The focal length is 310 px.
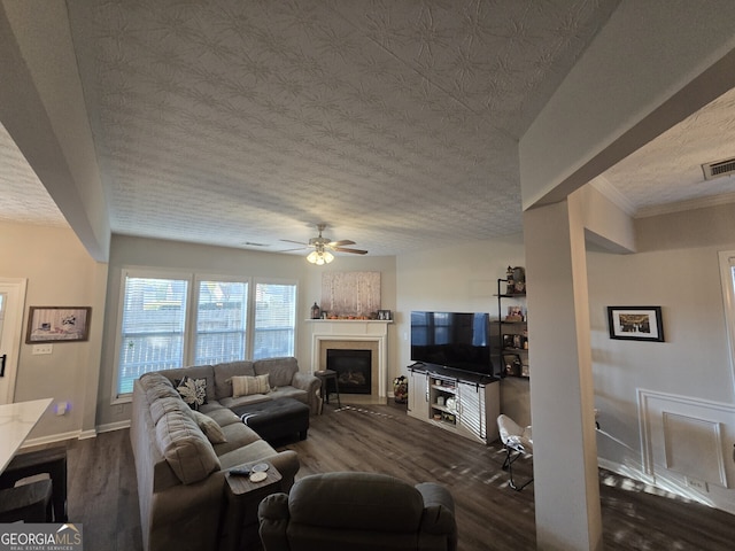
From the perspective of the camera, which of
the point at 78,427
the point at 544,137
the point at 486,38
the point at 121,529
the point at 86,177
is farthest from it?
the point at 78,427

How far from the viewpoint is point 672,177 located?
2.34m

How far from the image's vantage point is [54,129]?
1.13 metres

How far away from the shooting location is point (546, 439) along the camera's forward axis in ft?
5.96

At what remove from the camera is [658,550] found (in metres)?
2.24

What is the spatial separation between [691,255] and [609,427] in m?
1.93

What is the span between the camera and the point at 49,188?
1.66 meters

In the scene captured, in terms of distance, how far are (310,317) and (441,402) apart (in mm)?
2881

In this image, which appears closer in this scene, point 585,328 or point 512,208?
point 585,328

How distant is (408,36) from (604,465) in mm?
4419

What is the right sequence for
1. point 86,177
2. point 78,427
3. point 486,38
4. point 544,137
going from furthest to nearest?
point 78,427
point 86,177
point 544,137
point 486,38

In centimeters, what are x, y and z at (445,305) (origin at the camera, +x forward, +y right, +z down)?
(519, 130, 51)

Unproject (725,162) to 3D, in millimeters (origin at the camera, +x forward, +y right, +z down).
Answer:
(2025, 2341, -740)

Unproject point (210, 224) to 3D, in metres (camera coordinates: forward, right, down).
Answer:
(3.88, -1.97, -0.64)

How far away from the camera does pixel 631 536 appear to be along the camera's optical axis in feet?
7.79

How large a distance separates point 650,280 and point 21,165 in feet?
18.1

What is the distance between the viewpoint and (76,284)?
410cm

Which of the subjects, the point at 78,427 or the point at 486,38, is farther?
the point at 78,427

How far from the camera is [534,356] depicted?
1907 mm

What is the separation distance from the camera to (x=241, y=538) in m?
2.00

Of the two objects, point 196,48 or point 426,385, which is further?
point 426,385

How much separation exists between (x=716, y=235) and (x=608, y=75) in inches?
110

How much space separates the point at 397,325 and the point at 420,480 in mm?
3037
